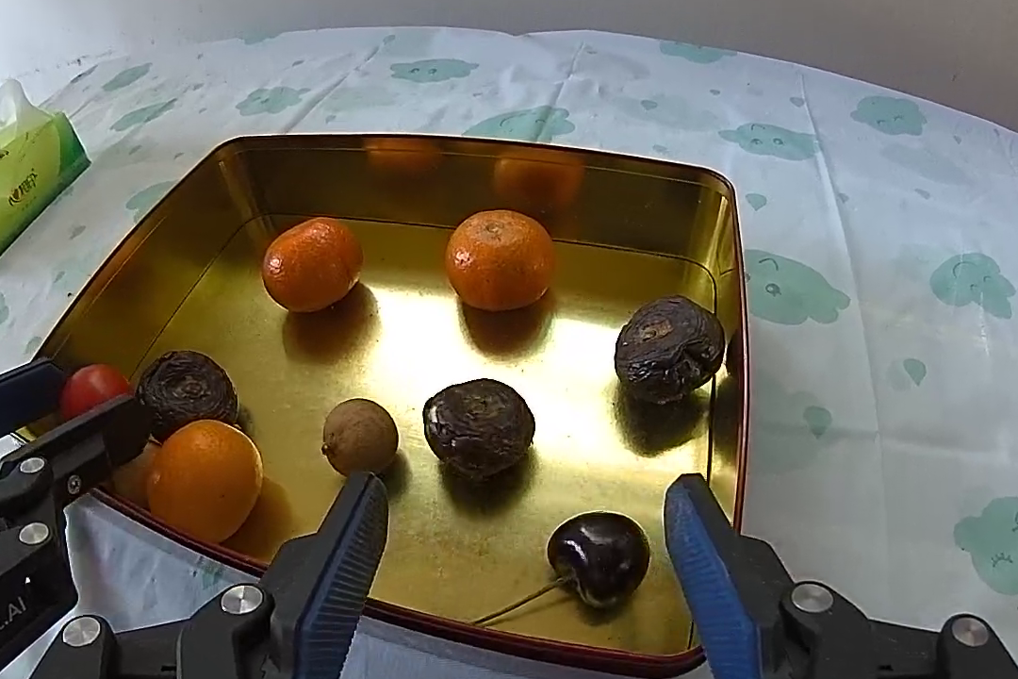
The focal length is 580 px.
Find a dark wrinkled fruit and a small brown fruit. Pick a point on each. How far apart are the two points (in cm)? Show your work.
Dark wrinkled fruit: at (480, 427), depth ≈ 17.2 cm
Small brown fruit: at (361, 437), depth ≈ 17.2 cm
Gap in the image plane ≈ 3.7 cm
Depth gap = 17.2 - 17.2 = 0.0 cm
Straight-line distance = √(gap in the image plane² + depth gap²) = √(3.7² + 0.0²) = 3.7 cm
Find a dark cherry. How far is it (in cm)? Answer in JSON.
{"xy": [599, 554], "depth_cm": 14.4}
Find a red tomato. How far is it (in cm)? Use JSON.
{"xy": [92, 388], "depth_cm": 15.3}
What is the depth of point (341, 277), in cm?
22.4
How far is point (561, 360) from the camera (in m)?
0.215
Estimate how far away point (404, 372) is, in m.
0.214
